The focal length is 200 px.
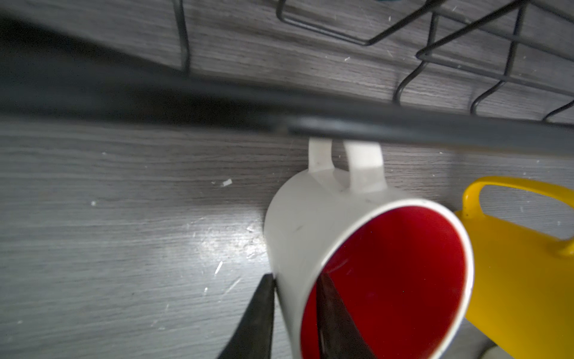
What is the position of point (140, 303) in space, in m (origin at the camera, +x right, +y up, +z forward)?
(-0.100, -0.080, 0.130)

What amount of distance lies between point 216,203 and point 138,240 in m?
0.050

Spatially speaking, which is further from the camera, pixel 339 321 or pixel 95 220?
pixel 95 220

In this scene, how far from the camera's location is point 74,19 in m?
0.097

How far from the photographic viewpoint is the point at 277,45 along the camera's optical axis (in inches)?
4.86

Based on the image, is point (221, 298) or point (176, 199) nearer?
point (176, 199)

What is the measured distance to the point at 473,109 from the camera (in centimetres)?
17.4

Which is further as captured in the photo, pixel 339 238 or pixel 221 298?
pixel 221 298

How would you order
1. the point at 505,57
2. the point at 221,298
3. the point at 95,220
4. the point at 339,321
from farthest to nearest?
the point at 505,57
the point at 221,298
the point at 95,220
the point at 339,321

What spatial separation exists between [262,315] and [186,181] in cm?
8.9

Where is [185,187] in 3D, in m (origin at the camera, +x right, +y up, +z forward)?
(-0.068, -0.009, 0.124)

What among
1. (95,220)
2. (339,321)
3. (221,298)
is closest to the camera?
(339,321)

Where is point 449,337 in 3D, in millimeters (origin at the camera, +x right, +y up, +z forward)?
(71, -71, 91)

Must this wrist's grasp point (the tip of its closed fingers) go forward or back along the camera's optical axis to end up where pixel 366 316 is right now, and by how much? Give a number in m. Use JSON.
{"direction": "forward", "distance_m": 0.021}

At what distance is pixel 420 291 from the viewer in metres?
0.105

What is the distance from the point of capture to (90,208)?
4.44 inches

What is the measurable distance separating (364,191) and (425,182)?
132mm

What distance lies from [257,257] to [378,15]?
0.179m

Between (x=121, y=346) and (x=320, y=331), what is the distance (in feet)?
0.476

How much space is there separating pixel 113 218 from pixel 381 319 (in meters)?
0.163

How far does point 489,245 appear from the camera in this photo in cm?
14.2

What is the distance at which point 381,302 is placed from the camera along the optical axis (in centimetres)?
11.6

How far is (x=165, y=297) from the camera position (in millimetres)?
133

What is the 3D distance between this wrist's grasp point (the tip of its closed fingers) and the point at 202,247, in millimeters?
73

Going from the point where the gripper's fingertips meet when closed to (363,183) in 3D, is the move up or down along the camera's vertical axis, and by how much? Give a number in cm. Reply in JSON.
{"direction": "up", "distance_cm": 4.6}

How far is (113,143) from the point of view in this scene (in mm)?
110

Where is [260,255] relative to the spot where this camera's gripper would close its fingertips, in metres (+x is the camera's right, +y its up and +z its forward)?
(-0.024, -0.007, 0.053)
